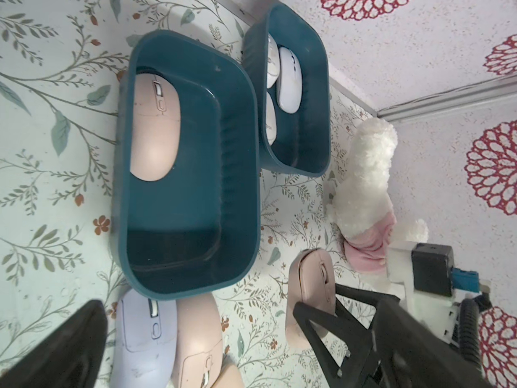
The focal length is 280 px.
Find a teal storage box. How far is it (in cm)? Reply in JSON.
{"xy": [184, 234], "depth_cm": 34.0}
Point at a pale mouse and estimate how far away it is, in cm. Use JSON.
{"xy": [156, 101], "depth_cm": 29.6}
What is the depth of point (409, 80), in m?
0.687
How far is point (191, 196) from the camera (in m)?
0.354
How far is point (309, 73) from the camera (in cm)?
52.5
